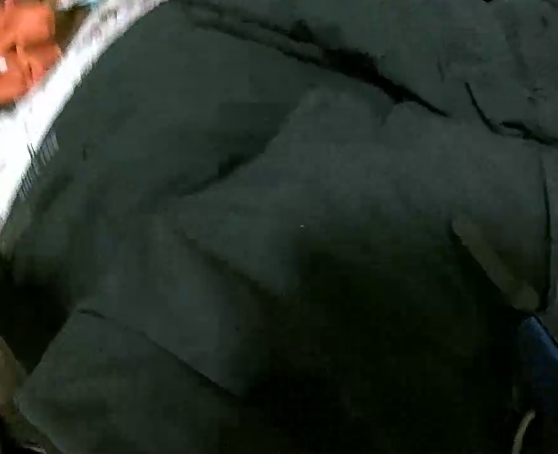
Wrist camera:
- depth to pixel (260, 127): 271mm
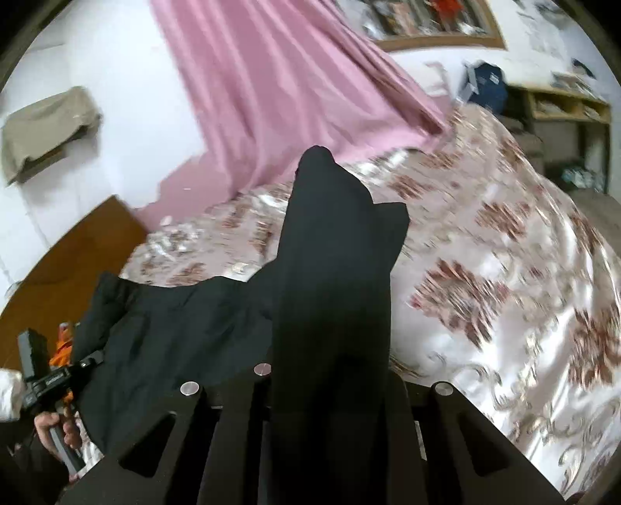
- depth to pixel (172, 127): 1020mm
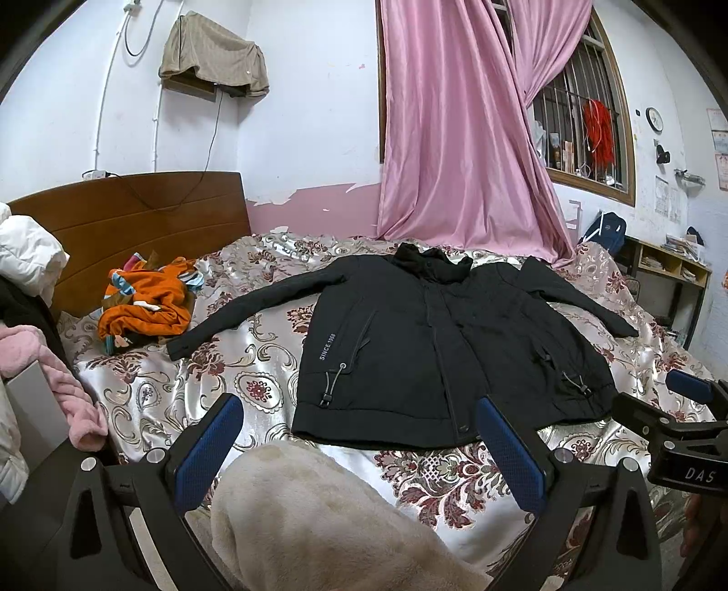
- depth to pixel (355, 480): 198mm
